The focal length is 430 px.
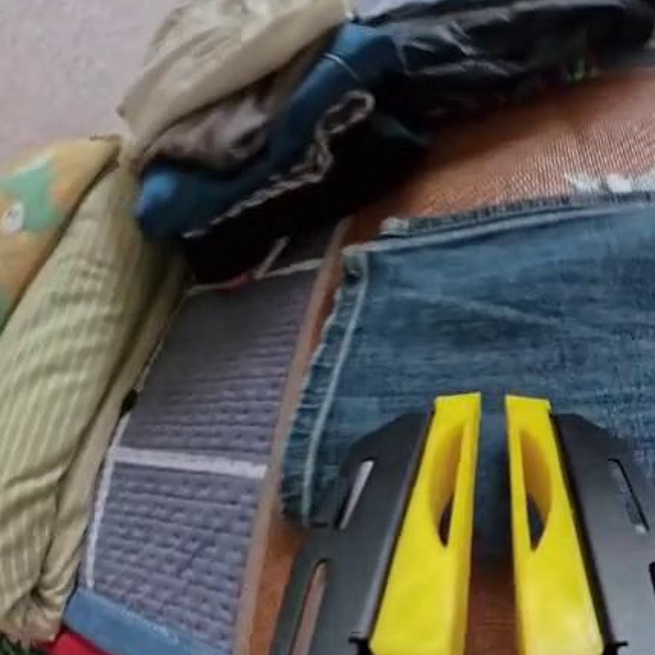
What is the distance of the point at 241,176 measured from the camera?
1.434 ft

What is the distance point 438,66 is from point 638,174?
0.874ft

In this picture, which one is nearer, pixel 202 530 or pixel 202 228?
pixel 202 530

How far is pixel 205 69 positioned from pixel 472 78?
306 mm

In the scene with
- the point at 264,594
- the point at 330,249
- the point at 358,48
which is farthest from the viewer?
the point at 330,249

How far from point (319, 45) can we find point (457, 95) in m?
0.175

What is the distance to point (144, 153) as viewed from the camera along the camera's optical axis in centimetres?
50.6

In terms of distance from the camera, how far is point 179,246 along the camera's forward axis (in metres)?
0.515

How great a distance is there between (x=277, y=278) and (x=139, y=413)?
22.1 centimetres

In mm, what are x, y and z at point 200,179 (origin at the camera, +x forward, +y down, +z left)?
(445, -151, 137)

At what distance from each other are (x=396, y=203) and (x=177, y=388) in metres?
0.314

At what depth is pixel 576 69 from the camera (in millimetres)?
472

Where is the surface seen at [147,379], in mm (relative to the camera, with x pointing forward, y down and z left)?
(526, 55, 225)

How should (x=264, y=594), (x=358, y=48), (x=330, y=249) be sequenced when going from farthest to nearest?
1. (x=330, y=249)
2. (x=358, y=48)
3. (x=264, y=594)

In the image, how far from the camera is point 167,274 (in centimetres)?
58.5

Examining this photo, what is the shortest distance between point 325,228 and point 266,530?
1.107 feet

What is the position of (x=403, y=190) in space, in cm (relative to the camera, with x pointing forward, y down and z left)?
(48.2, -15.7, -7.9)

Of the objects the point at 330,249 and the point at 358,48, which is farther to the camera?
the point at 330,249

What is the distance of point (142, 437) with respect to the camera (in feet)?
1.543

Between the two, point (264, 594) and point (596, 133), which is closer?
point (264, 594)

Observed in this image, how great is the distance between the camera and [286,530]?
318 mm

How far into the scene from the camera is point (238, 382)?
443 millimetres

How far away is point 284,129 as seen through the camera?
1.384 feet
